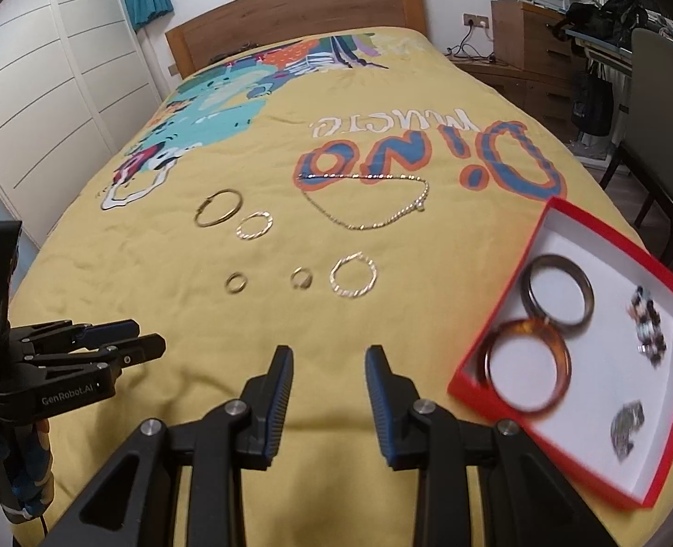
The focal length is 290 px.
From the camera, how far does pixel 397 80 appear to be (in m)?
0.618

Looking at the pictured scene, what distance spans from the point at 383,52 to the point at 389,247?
1107 mm

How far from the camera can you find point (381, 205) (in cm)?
28.4

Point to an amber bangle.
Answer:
[527, 366]

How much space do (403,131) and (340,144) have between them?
0.098 m

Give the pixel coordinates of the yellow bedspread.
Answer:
(100, 318)

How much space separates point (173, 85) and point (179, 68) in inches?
7.04

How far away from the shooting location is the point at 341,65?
2.736 ft

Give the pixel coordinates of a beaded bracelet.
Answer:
(647, 327)

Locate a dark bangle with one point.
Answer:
[557,295]

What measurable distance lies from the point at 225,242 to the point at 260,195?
0.080 metres

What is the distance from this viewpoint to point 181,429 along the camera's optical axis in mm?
67

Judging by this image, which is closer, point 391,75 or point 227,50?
point 391,75

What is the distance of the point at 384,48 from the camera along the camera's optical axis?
0.915 metres

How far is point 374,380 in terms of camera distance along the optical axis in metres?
0.094

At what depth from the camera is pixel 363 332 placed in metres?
0.203

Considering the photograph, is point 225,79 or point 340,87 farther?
point 225,79

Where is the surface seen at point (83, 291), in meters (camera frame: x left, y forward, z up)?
(0.380, 0.305, -0.026)

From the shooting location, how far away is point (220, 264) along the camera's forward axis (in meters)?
0.268

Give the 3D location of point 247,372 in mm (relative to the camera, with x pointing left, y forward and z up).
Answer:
(66, 195, -73)
